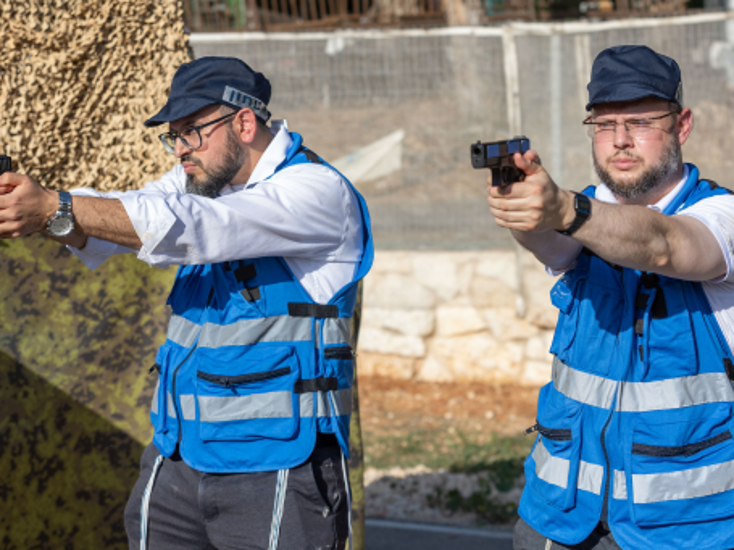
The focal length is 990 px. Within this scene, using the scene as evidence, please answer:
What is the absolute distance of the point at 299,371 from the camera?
2.69 metres

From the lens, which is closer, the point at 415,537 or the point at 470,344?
the point at 415,537

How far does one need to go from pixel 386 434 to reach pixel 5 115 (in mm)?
4527

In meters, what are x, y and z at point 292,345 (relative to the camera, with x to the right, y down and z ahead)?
(-0.20, 0.19, 2.69)

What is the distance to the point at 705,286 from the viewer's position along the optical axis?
2.40 meters

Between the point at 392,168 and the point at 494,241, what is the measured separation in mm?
1036

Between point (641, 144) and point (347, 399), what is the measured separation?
3.51 feet

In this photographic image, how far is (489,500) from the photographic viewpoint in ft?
18.7

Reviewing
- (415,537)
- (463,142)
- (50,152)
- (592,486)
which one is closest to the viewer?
(592,486)

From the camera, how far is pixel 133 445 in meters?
3.70

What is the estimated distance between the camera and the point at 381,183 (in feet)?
27.1

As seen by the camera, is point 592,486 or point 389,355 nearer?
point 592,486

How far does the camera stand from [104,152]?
3.70 m

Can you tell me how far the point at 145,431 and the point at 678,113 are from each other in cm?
223

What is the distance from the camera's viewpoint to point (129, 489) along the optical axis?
3.70 meters

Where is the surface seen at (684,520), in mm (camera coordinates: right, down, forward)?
(745, 575, 2336)

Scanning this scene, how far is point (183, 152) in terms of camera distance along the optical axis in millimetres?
2774

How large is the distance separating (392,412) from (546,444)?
5512mm

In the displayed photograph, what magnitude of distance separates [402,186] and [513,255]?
3.54 ft

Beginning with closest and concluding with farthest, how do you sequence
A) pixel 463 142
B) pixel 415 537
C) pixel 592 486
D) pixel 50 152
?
pixel 592 486
pixel 50 152
pixel 415 537
pixel 463 142

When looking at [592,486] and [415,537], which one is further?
[415,537]

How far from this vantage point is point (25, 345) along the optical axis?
3.58 metres

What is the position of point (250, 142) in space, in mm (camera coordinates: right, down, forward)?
(-330, -375, 2806)
